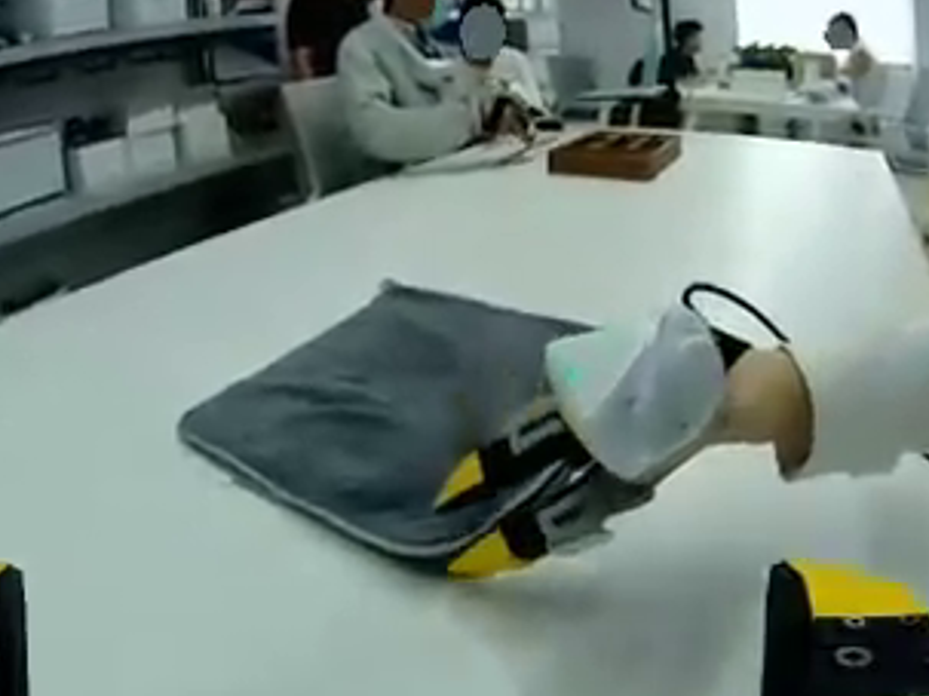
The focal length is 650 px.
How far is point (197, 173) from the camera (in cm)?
246.7
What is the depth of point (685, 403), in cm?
25.3
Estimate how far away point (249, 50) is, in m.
3.159
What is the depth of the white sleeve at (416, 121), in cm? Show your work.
Real size: about 36.1 cm
Endpoints: (340, 83), (461, 144)
Apparent size = sqrt((461 - 340)^2 + (144 - 83)^2) = 136 px
Distance = focal length * real size / apparent size = 650 * 36.1 / 136 = 172.5 cm
